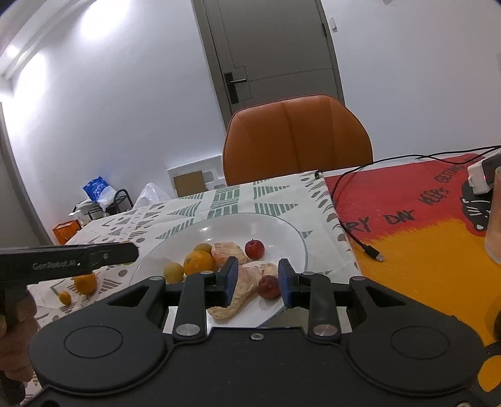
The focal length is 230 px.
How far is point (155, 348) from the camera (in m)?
0.046
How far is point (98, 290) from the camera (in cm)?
28.8
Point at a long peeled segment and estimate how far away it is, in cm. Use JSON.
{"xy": [250, 282], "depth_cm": 23.3}
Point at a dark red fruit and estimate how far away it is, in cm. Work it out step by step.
Position in the image: (268, 286)
Opposite edges: (268, 274), (268, 300)
Apparent span = 300 - 274 = 26 px
Real span ≈ 2.5 cm
Distance = focal length × real span / apparent span = 230 × 2.5 / 26 = 22.1 cm
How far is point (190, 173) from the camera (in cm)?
172.2
